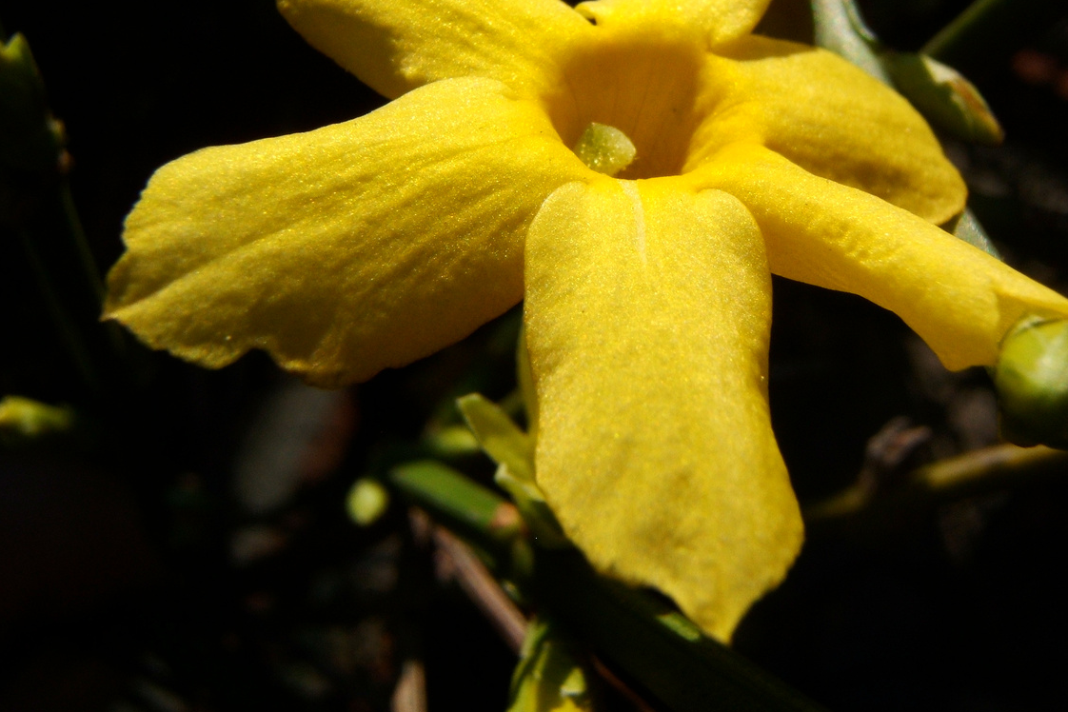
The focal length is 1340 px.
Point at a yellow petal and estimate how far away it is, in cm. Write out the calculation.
Pixel: (344, 235)
Edges: (105, 308), (583, 165)
Apparent size = √((583 - 105)² + (308 - 165)²) = 499 px
Actual size ≈ 1.2 cm
Distance from the camera = focal length × actual size / apparent size = 1340 × 1.2 / 499 = 3.2 cm
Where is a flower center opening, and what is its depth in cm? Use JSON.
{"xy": [630, 106], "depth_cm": 4.1}
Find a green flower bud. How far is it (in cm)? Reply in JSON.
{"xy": [1059, 385], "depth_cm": 2.8}
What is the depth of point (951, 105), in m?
0.04
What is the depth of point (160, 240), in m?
0.03
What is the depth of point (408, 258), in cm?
3.2
